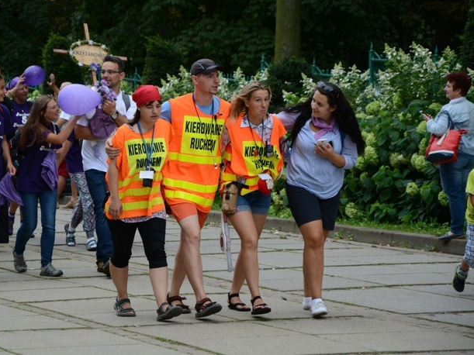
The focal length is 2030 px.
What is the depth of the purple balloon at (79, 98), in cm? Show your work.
Endpoints: (57, 100), (101, 100)
Real size ≈ 37.3 cm
Apparent size = 101 − 57 = 44 px
Distance = focal length × real size ÷ apparent size = 2030 × 37.3 ÷ 44 = 1720.9 cm
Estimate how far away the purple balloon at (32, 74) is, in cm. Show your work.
Endpoints: (23, 75), (45, 75)
Real size ≈ 25.4 cm
Apparent size = 45 − 23 = 22 px
Distance = focal length × real size ÷ apparent size = 2030 × 25.4 ÷ 22 = 2343.7 cm
